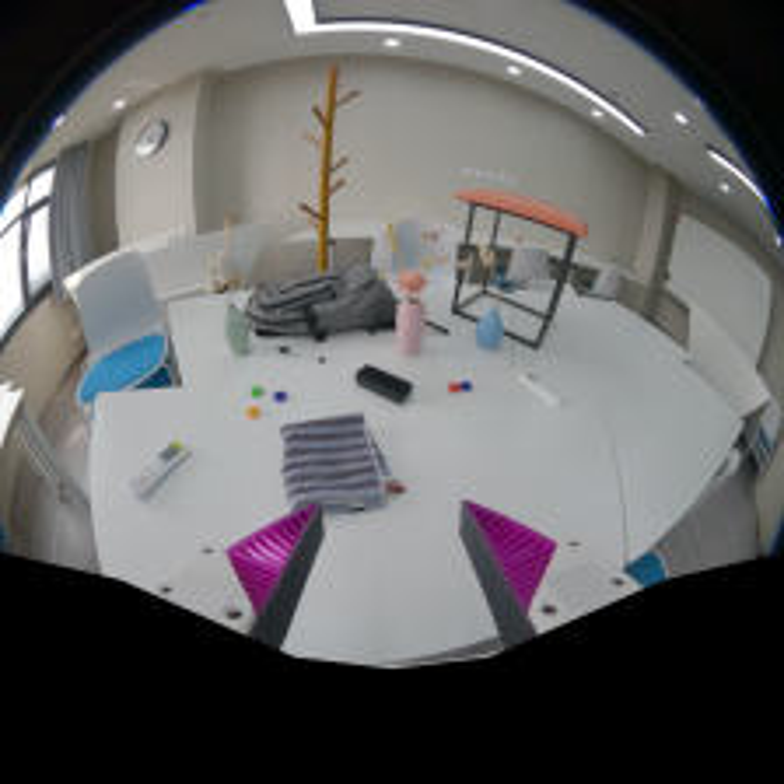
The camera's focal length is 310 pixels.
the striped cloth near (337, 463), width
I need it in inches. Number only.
6.8
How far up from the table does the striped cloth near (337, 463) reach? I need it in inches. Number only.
1.5
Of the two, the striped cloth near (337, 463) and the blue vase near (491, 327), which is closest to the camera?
striped cloth
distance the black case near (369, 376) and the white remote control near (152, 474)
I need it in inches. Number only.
20.8
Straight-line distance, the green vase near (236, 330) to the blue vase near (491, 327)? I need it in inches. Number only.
28.4
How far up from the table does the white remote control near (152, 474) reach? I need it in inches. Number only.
1.1
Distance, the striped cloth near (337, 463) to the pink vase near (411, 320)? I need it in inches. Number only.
16.7
